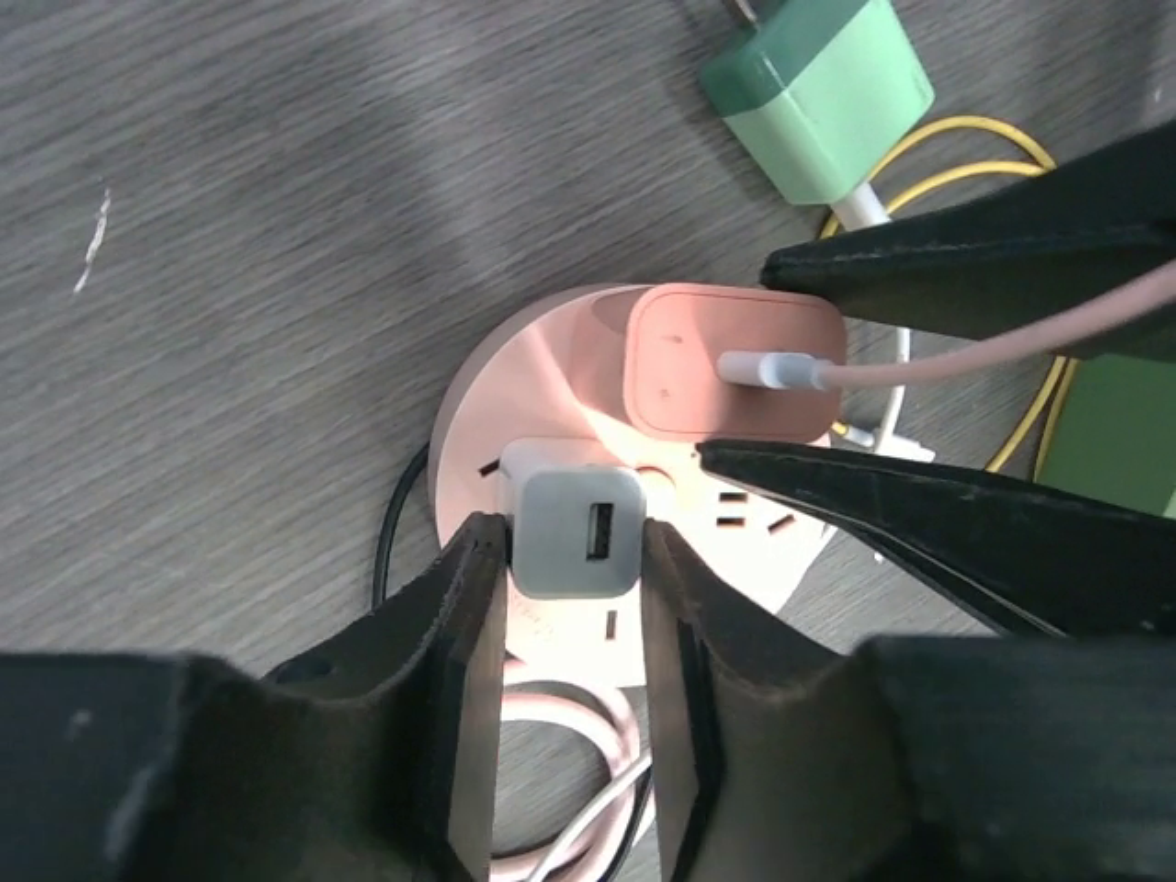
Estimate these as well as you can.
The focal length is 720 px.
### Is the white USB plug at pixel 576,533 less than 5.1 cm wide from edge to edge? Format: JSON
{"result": true}

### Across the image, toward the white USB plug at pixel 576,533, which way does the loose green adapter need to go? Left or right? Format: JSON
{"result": "left"}

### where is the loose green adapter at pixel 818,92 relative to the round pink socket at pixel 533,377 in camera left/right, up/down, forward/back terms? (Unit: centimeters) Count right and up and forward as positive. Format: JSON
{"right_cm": 6.6, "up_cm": 6.7, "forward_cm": 0.7}

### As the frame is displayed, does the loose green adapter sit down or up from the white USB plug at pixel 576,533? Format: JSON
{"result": "up"}

